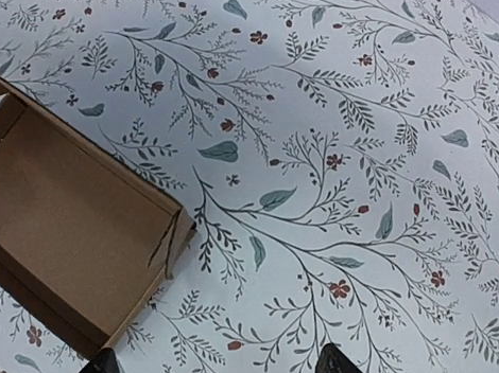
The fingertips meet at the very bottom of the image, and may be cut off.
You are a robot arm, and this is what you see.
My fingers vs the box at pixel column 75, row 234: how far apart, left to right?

115 mm to the left

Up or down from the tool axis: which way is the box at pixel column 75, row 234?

down

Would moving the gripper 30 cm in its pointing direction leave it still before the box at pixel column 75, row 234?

no

